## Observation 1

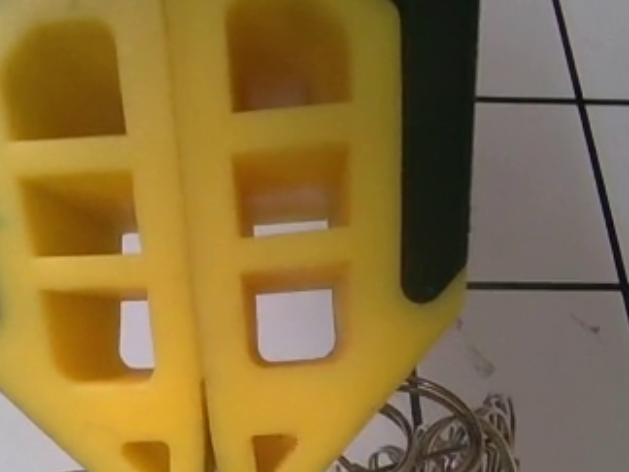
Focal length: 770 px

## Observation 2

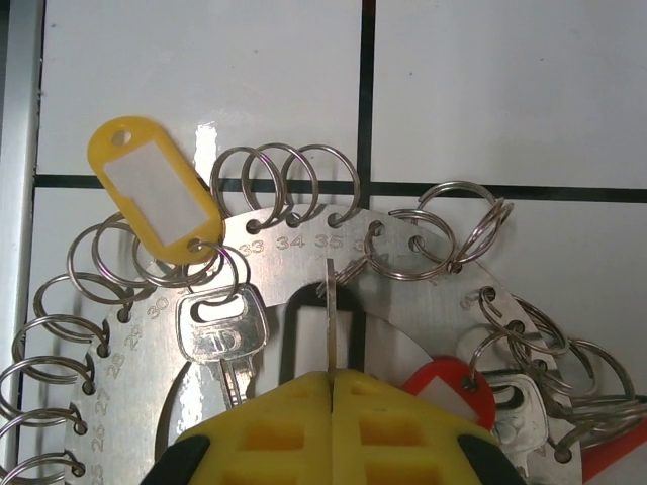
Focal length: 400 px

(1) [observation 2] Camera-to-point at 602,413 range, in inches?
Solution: 4.2 in.
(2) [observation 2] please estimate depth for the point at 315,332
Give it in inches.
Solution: 4.4 in.
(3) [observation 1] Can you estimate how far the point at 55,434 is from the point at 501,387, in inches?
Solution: 10.8 in.
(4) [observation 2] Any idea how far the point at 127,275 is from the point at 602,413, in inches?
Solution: 5.4 in.
